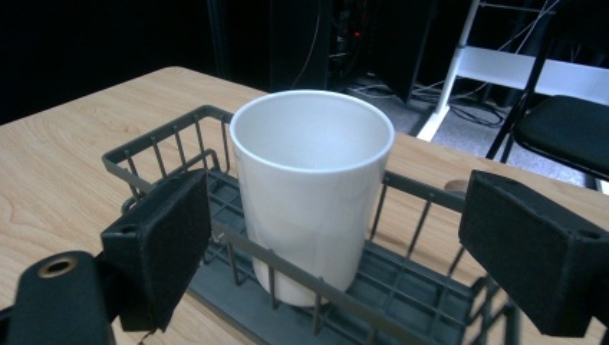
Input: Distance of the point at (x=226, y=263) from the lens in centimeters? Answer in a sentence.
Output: From where the picture was taken, the point at (x=226, y=263) is about 22.9cm away.
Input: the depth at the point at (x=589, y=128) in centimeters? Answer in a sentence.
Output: The point at (x=589, y=128) is at a depth of 79.2cm.
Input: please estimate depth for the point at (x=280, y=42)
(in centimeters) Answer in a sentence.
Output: Judging by eye, the point at (x=280, y=42) is 150.6cm from the camera.
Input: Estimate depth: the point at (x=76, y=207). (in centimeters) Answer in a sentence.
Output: In camera coordinates, the point at (x=76, y=207) has a depth of 29.8cm.
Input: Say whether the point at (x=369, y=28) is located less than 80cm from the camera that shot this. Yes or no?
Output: No.
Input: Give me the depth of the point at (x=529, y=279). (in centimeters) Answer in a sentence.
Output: The point at (x=529, y=279) sits 7.0cm from the camera.
